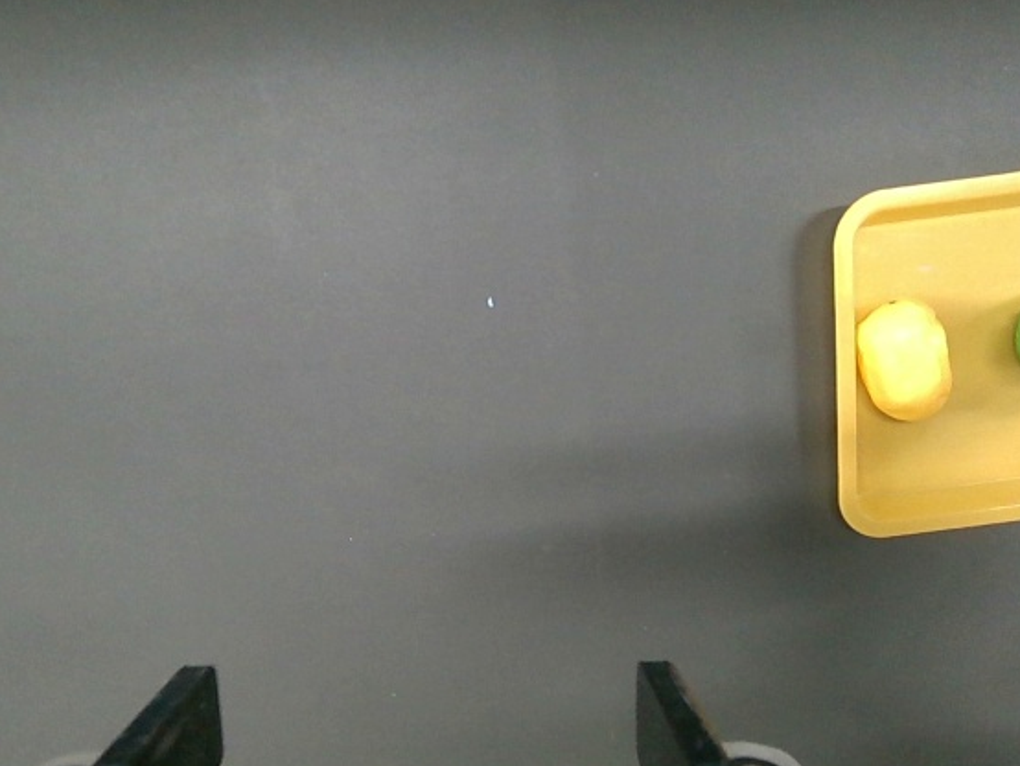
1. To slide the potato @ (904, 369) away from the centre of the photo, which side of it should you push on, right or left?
Left.
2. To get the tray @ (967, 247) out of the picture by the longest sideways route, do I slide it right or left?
Left.
